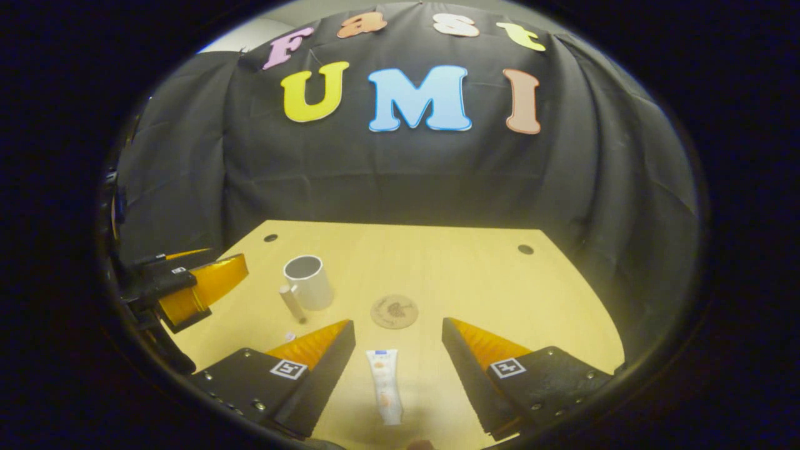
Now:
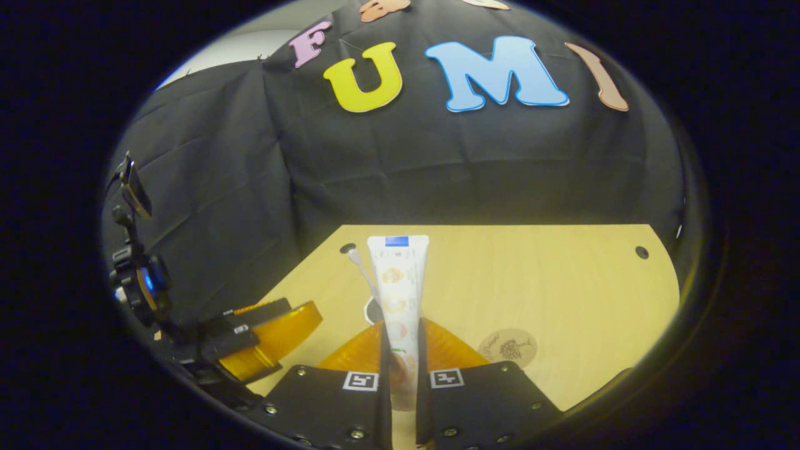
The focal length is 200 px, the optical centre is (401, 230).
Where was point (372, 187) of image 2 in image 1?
[295, 188]
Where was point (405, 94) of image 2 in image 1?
[340, 111]
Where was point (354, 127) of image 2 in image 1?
[291, 134]
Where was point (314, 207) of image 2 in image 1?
[241, 202]
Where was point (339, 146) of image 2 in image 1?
[274, 149]
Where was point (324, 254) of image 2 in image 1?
[250, 241]
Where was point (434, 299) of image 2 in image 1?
[337, 275]
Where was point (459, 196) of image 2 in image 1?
[364, 200]
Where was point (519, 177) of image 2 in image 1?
[416, 187]
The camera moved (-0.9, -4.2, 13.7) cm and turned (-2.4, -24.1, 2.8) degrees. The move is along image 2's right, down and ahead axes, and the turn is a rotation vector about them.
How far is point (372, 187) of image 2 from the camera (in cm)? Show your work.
Same point in image 1: (295, 188)
Lens distortion: too large to triangulate
Estimated depth ≈ 70.2 cm
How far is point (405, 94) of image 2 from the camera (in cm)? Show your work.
Same point in image 1: (340, 111)
Lens distortion: too large to triangulate
Estimated depth ≈ 47.6 cm
